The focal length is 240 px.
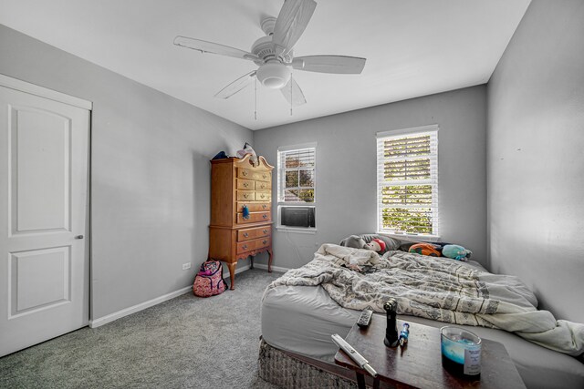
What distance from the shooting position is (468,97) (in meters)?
2.96

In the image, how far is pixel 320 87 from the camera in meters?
2.93

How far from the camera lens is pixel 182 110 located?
10.8ft

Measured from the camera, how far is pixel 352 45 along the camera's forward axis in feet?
6.98

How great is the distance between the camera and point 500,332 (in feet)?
4.06

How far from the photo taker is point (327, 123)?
392 centimetres

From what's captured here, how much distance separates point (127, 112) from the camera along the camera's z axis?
2.71 meters

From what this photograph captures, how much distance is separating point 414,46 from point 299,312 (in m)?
2.43

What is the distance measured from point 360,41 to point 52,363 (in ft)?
11.8

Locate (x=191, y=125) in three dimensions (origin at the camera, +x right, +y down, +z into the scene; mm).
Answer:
(-1441, -991, 3428)

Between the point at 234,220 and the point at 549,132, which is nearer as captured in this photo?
the point at 549,132

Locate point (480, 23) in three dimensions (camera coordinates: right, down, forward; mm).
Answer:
(1486, -1353, 1892)

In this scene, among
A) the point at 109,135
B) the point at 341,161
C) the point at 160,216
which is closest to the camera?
the point at 109,135

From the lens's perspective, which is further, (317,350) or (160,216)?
(160,216)

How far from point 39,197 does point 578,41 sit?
386 centimetres

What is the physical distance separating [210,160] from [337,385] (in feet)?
10.5

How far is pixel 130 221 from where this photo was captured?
107 inches

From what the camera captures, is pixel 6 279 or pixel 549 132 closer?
pixel 549 132

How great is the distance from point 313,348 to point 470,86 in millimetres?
3390

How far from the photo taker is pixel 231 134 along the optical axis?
4113mm

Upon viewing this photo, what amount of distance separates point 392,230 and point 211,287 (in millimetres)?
2588

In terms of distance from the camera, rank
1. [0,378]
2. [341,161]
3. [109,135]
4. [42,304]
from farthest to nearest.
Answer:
[341,161]
[109,135]
[42,304]
[0,378]

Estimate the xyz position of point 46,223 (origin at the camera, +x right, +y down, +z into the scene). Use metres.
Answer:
(-2.21, 0.26, 2.16)
